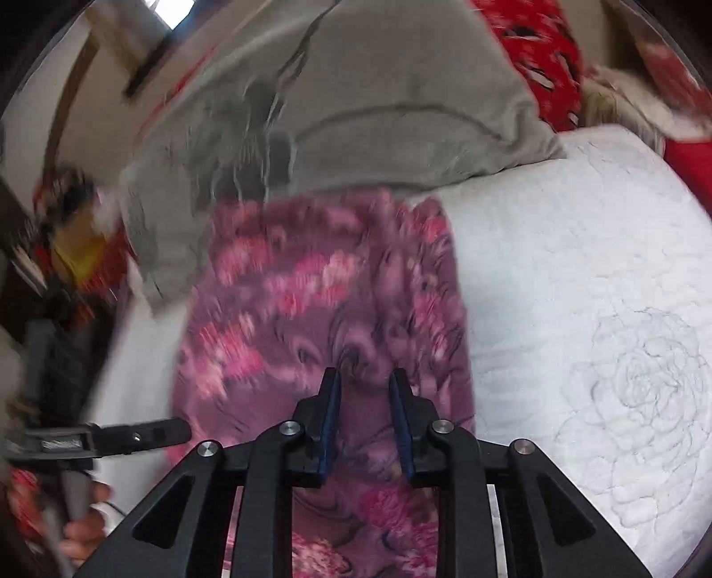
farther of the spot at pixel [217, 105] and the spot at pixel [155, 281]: spot at pixel [155, 281]
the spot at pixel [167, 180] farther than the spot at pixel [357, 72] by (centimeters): 10.0
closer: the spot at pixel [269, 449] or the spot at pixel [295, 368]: spot at pixel [269, 449]
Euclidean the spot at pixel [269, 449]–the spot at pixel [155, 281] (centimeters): 41.7
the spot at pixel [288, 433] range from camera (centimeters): 7.4
